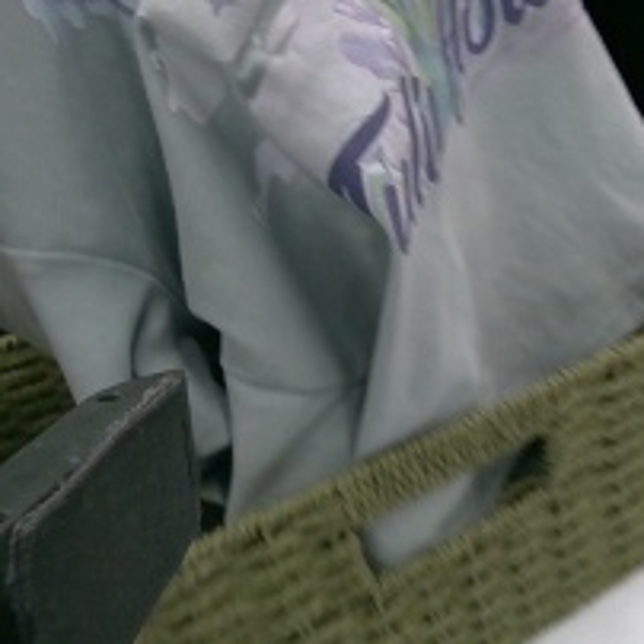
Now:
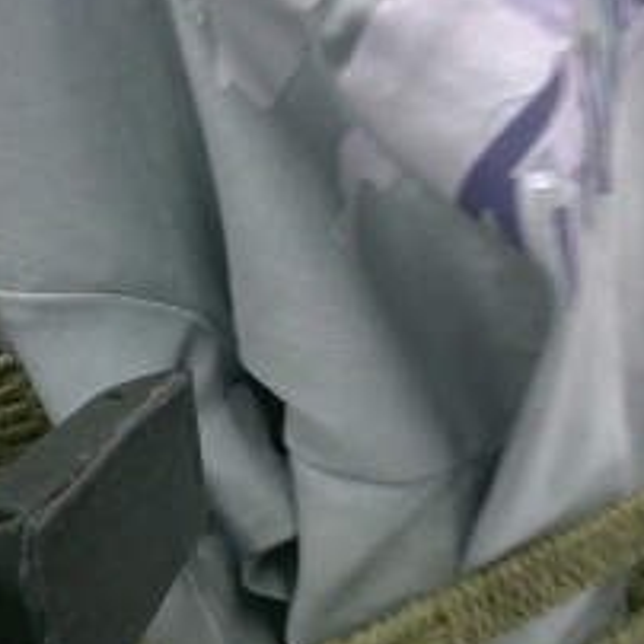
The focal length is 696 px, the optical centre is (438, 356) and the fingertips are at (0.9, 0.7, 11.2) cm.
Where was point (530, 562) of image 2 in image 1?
[403, 454]
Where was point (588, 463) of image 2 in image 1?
[441, 379]
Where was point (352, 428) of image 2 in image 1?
[268, 349]
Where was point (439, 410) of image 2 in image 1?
[331, 341]
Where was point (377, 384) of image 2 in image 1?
[285, 319]
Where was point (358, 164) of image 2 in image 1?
[269, 164]
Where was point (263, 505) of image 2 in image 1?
[207, 419]
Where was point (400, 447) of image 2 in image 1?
[303, 364]
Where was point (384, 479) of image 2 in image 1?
[292, 388]
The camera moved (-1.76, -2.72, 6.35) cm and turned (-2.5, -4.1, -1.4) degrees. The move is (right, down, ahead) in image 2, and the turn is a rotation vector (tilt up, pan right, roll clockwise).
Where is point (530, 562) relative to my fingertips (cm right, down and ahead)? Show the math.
Same point in image 1: (403, 454)
Lens distortion: small
With the camera's turn undone = (403, 454) rotated by (2.5, 4.1, 1.4) degrees = (451, 423)
Disparity in y = 423 − 562 = -139 px
Pixels from centre = 423 − 356 = 67 px
Depth = (focal length × move down − pixels from centre × move ahead) ÷ disparity = (696 × (-2.72) − 67 × 6.35) ÷ (-139) = (-1893.12 − 425.45) ÷ (-139) = -2318.57 ÷ (-139) = 16.7 cm
Right of the camera = (x − centre x) × depth ÷ focal length = (530 − 438) × 16.7 ÷ 696 = 2.2 cm
Down from the camera = (y − centre y) × depth ÷ focal length = (562 − 356) × 16.7 ÷ 696 = 4.9 cm
Offset = (right, down, depth) − fingertips = (2.2, 4.9, 16.7) − (0.9, 0.7, 11.2) = (1.3, 4.2, 5.5) cm
Between the fingers? no
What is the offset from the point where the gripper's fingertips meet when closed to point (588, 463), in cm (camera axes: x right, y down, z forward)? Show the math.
Same point in image 1: (441, 379)
Lens distortion: small
With the camera's turn undone = (441, 379) rotated by (2.5, 4.1, 1.4) degrees = (491, 349)
Disparity in y = 349 − 463 = -114 px
Pixels from centre = 349 − 356 = -7 px
Depth = (focal length × move down − pixels from centre × move ahead) ÷ disparity = (696 × (-2.72) − (-7) × 6.35) ÷ (-114) = (-1893.12 − (-44.45)) ÷ (-114) = -1848.67 ÷ (-114) = 16.2 cm
Right of the camera = (x − centre x) × depth ÷ focal length = (588 − 438) × 16.2 ÷ 696 = 3.5 cm
Down from the camera = (y − centre y) × depth ÷ focal length = (463 − 356) × 16.2 ÷ 696 = 2.5 cm
Offset = (right, down, depth) − fingertips = (3.5, 2.5, 16.2) − (0.9, 0.7, 11.2) = (2.6, 1.8, 5.0) cm
Between the fingers? no
